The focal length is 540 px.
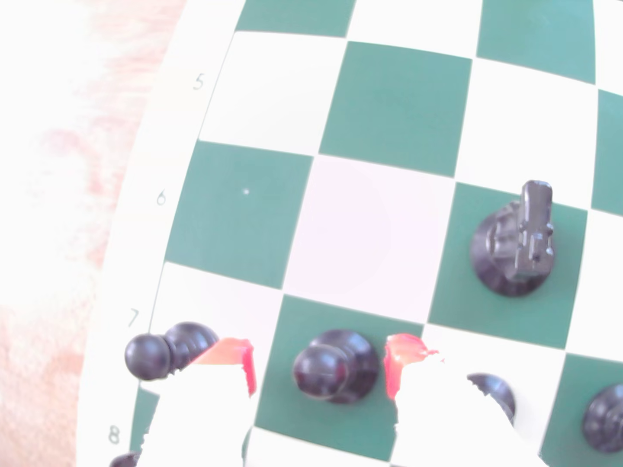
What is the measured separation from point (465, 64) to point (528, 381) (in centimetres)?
8.6

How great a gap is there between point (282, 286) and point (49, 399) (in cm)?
9.2

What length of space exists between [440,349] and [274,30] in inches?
4.09

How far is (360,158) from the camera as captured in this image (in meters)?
0.138

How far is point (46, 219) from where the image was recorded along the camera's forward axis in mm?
161

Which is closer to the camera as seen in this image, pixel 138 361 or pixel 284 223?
pixel 138 361

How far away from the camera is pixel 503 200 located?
0.419 feet

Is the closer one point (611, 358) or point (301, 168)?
point (611, 358)

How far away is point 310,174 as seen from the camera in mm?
141

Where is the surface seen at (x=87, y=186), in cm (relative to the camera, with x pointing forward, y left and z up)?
(15.9, 7.3, 1.6)

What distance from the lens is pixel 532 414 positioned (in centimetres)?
11.6

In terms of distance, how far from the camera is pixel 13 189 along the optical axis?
168 mm

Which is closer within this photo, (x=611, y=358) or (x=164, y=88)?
(x=611, y=358)

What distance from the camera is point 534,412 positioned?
0.381 feet

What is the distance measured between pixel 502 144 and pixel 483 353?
0.176 ft

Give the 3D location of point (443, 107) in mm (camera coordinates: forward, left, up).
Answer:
(136, -35, 34)

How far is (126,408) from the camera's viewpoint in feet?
0.464

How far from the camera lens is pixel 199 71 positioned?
15.6 cm

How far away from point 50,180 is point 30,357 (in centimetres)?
6.2

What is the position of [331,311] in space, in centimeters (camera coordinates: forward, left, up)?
(13.3, -0.5, -2.0)

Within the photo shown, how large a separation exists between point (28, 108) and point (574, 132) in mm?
190
